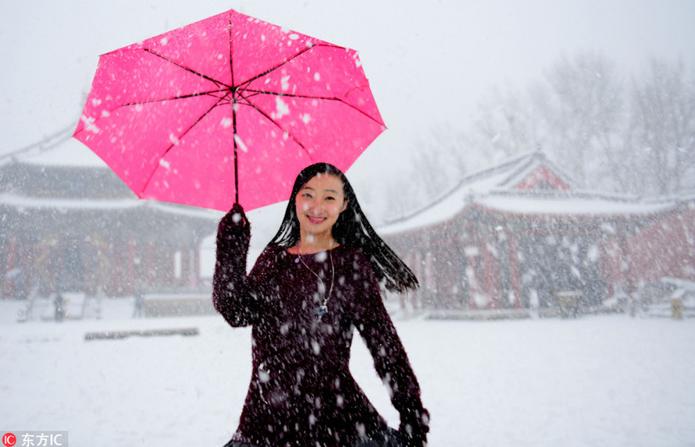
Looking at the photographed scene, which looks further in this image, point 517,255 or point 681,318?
point 517,255

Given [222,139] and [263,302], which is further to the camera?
[222,139]

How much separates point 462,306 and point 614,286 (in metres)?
5.13

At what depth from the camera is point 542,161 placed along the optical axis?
642 inches

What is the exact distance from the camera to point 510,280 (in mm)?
13744

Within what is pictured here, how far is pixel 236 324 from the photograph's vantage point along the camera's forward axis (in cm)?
135

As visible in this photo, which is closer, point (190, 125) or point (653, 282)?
point (190, 125)

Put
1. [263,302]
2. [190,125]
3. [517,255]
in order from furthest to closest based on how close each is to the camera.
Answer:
1. [517,255]
2. [190,125]
3. [263,302]

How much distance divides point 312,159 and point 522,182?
15606 millimetres

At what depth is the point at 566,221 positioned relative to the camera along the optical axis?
1378 cm

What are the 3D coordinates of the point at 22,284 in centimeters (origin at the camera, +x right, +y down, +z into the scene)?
(-1343, 252, 1855)

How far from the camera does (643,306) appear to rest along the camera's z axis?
44.6 feet

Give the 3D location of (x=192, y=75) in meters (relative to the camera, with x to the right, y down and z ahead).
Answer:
(-0.56, -0.54, 1.62)

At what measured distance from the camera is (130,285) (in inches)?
764

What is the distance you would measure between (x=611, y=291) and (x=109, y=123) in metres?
15.9

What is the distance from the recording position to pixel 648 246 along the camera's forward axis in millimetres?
15995

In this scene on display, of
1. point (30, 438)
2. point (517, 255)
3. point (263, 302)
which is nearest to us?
point (263, 302)

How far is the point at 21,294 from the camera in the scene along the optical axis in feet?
60.5

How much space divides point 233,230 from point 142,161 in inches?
24.8

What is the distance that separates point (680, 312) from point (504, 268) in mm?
4484

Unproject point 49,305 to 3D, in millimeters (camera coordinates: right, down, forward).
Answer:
(-9869, 2717, 14883)

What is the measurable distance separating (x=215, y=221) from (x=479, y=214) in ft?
39.0

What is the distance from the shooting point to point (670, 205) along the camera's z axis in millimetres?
14525
